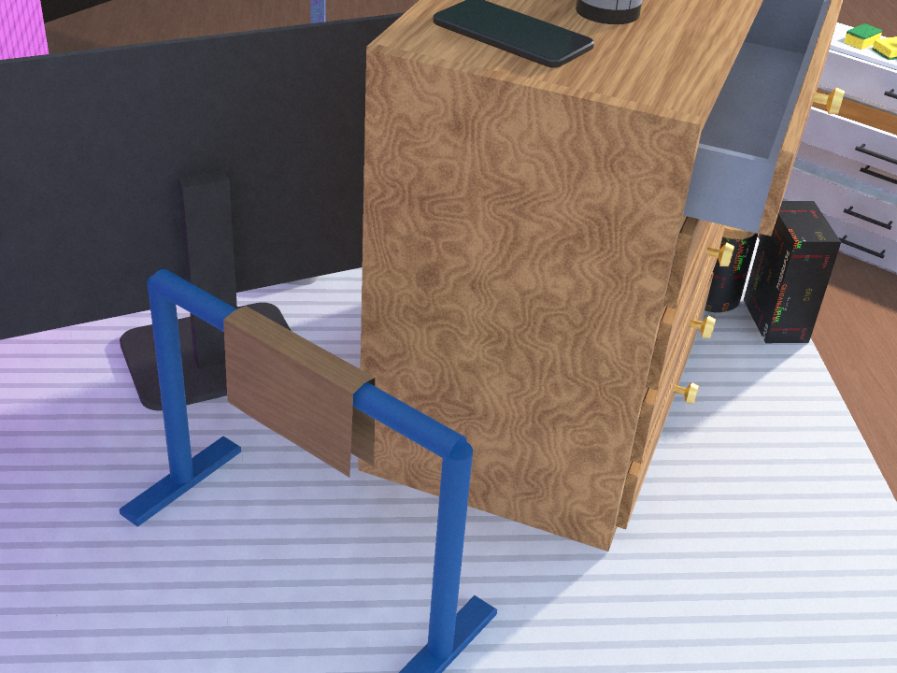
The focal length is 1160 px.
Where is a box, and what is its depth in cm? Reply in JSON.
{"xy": [791, 273], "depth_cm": 155.9}
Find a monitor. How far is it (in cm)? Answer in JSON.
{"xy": [180, 179], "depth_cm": 134.5}
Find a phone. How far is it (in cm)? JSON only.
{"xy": [514, 32], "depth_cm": 108.9}
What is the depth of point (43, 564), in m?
1.240
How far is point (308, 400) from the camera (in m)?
1.078
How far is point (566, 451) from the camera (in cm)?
124.1
